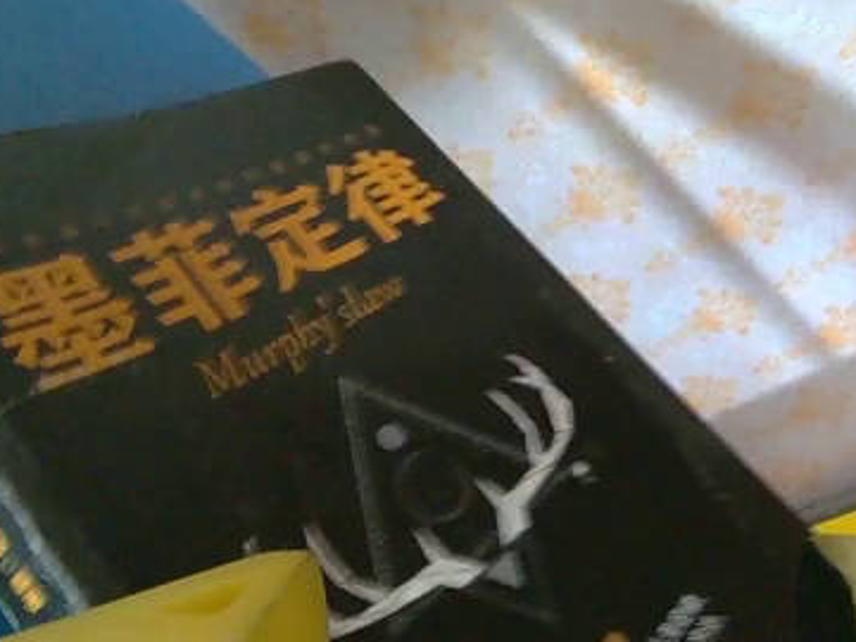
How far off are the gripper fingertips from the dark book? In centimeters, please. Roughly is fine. 13 cm
